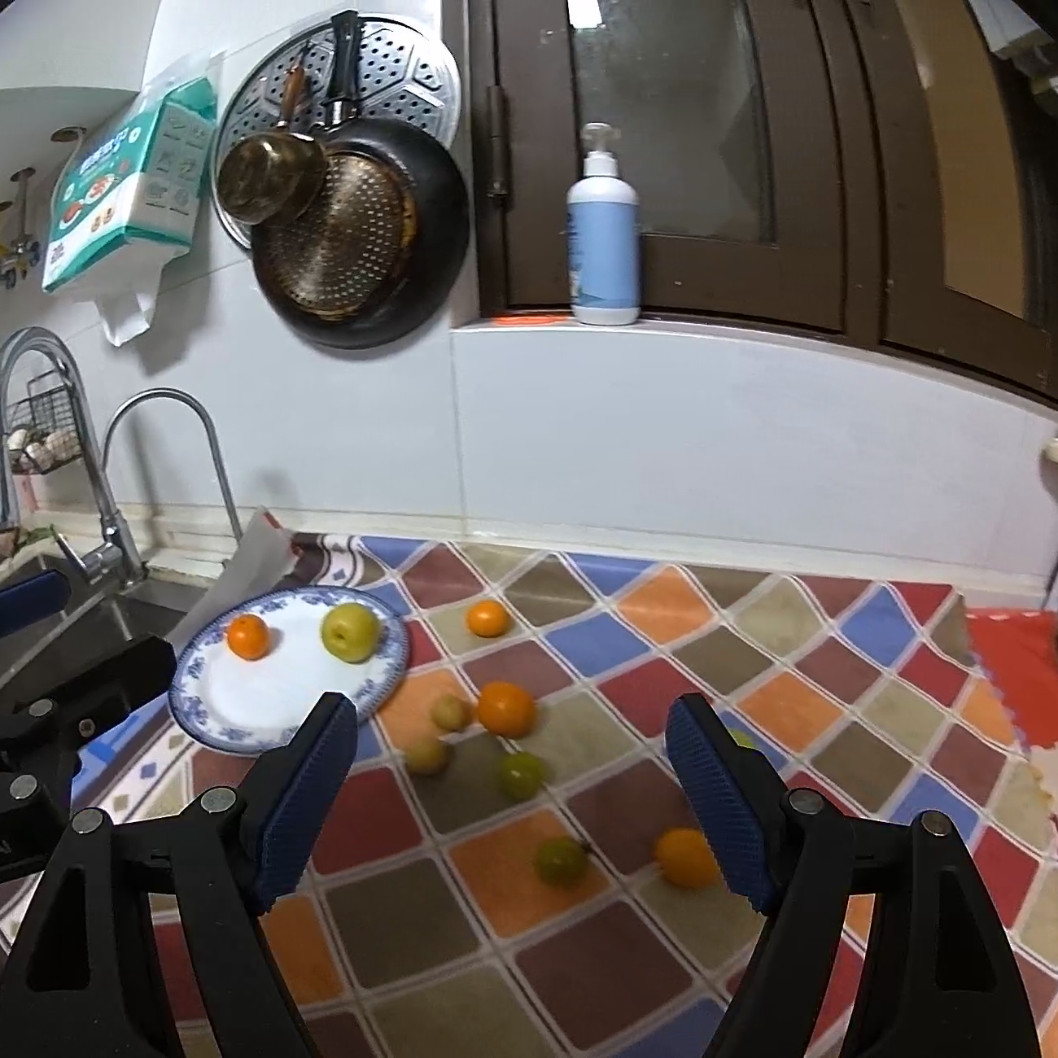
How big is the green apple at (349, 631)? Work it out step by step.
Physical span ≈ 4.7 cm
Endpoints: (337, 657), (363, 605)
Span in the image = √((363 - 337)² + (657 - 605)²) = 58 px
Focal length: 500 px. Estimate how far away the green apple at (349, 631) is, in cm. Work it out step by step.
Depth = focal length × physical span / span in the image = 500 × 4.7 / 58 = 40.5 cm
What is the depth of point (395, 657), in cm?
39.3
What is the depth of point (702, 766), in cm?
9.1
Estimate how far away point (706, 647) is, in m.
0.403
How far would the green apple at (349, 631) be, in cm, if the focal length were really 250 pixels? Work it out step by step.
Depth = focal length × physical span / span in the image = 250 × 4.7 / 58 = 20.3 cm
